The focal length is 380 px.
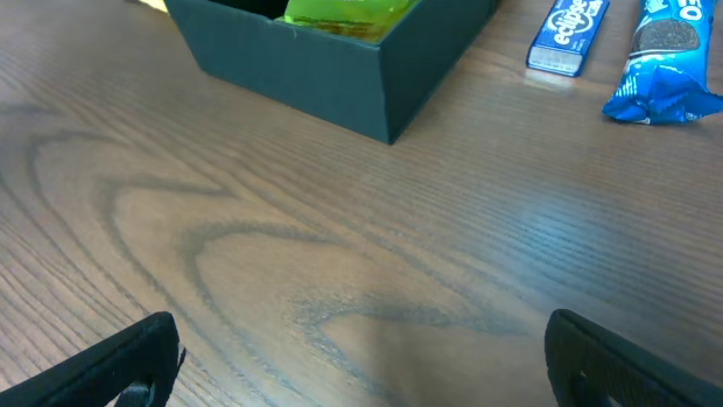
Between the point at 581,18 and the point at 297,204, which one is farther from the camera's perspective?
the point at 581,18

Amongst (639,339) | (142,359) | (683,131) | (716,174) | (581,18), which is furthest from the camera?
(581,18)

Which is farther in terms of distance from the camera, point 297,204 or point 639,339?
point 297,204

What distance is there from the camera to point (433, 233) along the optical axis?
0.23 m

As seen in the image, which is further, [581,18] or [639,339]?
[581,18]

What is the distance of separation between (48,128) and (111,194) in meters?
0.12

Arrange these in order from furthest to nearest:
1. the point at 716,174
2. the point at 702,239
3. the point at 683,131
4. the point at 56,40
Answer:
the point at 56,40 > the point at 683,131 > the point at 716,174 > the point at 702,239

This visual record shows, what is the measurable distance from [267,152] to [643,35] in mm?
269

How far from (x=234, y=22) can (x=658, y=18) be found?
28.7 centimetres

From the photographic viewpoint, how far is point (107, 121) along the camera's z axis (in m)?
0.33

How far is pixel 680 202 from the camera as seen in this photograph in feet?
0.71

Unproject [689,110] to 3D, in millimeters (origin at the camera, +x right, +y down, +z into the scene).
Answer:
(196, -56, 227)

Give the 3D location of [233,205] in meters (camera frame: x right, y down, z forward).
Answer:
(-0.087, 0.002, 0.257)

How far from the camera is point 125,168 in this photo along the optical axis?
0.957ft

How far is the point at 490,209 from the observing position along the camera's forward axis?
230 millimetres

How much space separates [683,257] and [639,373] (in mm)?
182

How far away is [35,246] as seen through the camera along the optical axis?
10.20 inches

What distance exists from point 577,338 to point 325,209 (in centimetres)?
18.0

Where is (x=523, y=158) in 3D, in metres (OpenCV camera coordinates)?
(0.106, -0.030, 0.248)

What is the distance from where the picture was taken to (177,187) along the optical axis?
27.3cm

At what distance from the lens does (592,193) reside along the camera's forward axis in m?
0.23

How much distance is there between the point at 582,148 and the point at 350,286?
17.4 cm

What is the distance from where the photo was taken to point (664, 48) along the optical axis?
9.06 inches
